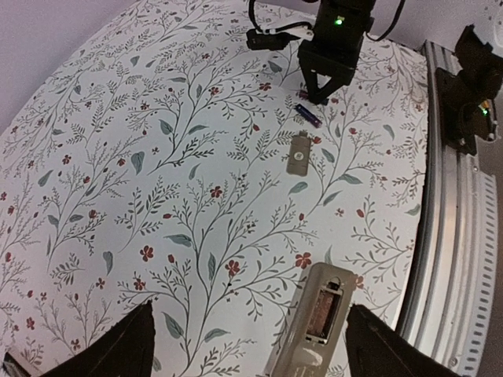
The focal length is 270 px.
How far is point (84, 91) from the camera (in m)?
0.393
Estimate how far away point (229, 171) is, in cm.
31.5
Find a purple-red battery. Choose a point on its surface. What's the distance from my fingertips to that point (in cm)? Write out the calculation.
Where the fingertips would meet: pixel (250, 320), depth ≈ 9.4 cm
Purple-red battery: pixel (308, 115), depth ≈ 34.1 cm
Forward = object depth - fingertip depth = 34.1 - 9.4 = 24.7 cm
Right of the fingertips ≈ 7.7 cm
Down from the fingertips ≈ -14.3 cm
Straight-line distance = √(forward² + right² + down²) = √(24.7² + 7.7² + (-14.3)²) = 29.6 cm
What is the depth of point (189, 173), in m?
0.316
